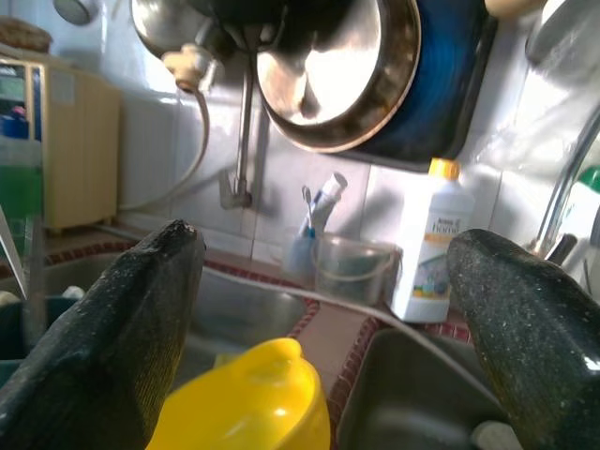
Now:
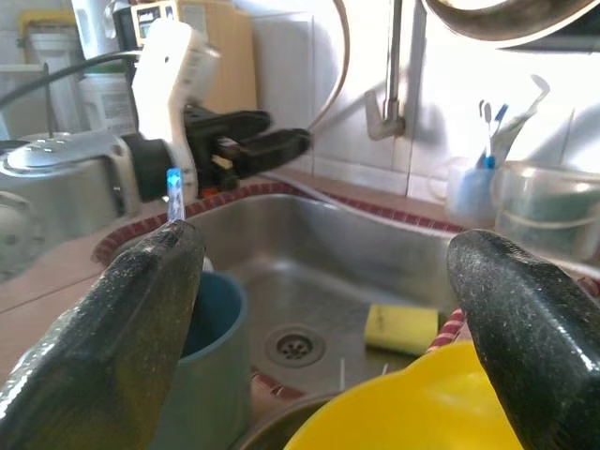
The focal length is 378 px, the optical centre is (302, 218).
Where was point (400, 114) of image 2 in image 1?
[248, 191]
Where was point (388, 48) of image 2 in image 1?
[239, 138]
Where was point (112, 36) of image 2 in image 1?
out of view
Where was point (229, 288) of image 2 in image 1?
hidden
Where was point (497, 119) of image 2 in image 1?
[315, 201]
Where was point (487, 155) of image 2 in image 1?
[309, 227]
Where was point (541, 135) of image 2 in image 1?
[346, 215]
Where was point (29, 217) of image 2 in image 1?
out of view
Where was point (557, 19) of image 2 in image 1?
[351, 138]
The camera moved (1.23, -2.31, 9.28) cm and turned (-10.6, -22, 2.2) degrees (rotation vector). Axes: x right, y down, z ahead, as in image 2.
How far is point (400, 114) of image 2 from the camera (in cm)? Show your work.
In image 1: (248, 191)
Lens distortion: small
Corrected for the turn = (248, 191) rotated by (10.6, 22, -2.2) degrees = (394, 116)
Shift in x = 394 - 400 = -6 px, too small to triangulate
Estimated depth ≈ 56.2 cm
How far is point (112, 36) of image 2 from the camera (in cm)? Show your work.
In image 1: out of view, so can't triangulate
Estimated depth ≈ 74.8 cm
